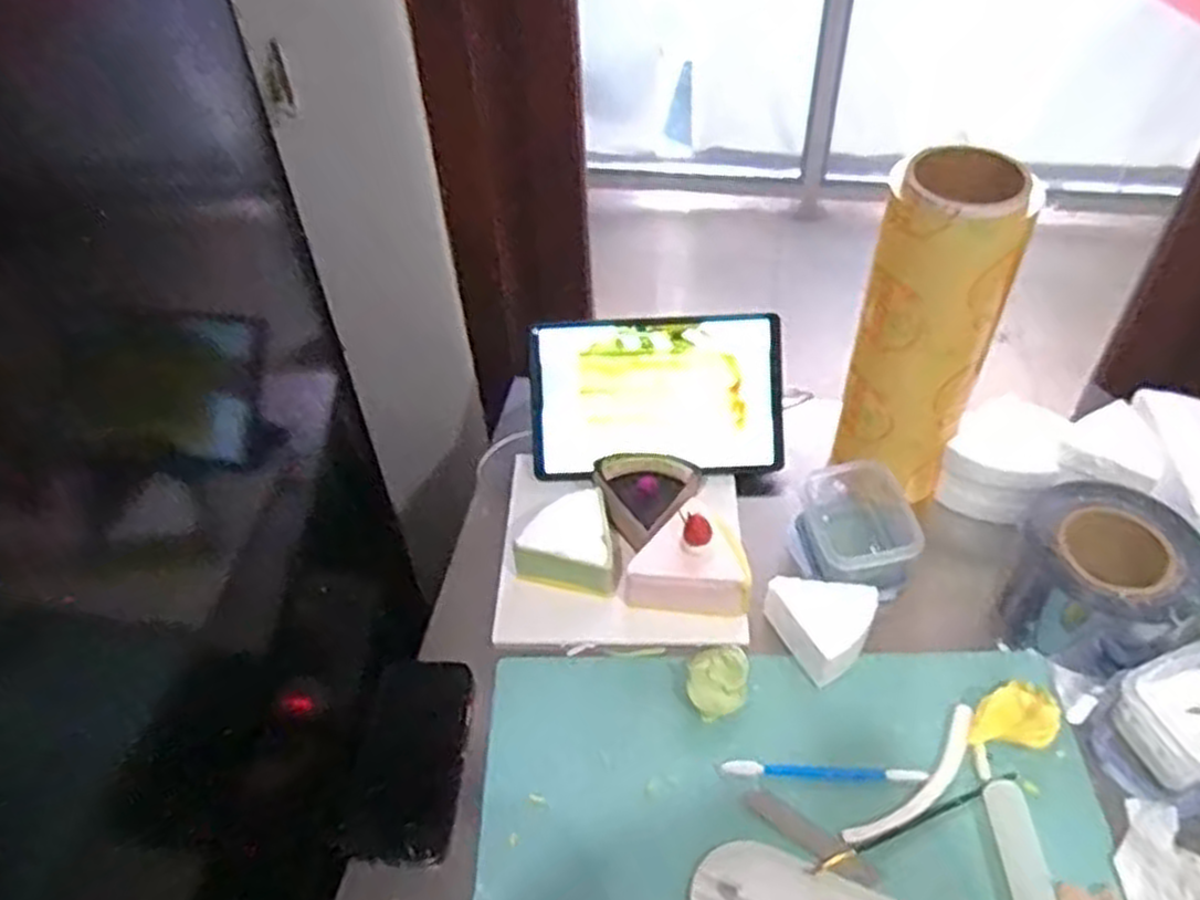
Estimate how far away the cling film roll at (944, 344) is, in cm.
72.6
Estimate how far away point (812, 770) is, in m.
0.655
